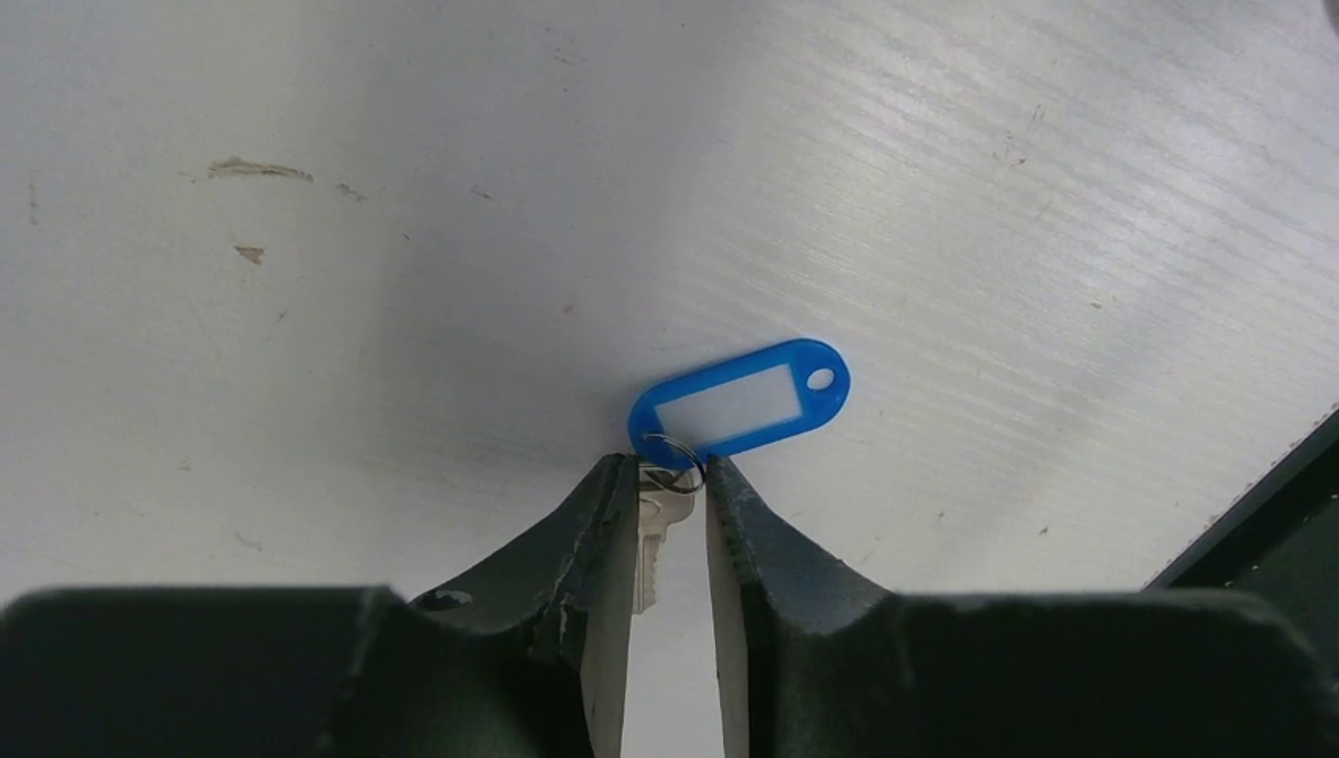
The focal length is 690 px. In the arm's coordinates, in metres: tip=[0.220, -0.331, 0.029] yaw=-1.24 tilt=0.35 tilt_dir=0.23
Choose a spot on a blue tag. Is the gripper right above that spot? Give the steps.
Blue tag: at (750, 401)
Spot straight below the gripper: (671, 455)
Offset right in the image: about 0.017 m
Offset up in the image: about 0.013 m
Image right, in the arm's axes = (cos(yaw), sin(yaw)) = (cos(-1.24), sin(-1.24)) = (0.325, -0.946)
Image up, in the arm's axes = (-sin(yaw), cos(yaw)) = (0.946, 0.325)
Move = offset right * image right + offset up * image up = 0.017 * (0.325, -0.946) + 0.013 * (0.946, 0.325) = (0.018, -0.012) m
Goal = tip + move = (0.220, -0.331) + (0.018, -0.012) = (0.238, -0.343) m
Distance to move = sqrt(0.018^2 + (-0.012)^2) = 0.022 m
Lined up (within 0.02 m)? 0.022 >= 0.02, so no
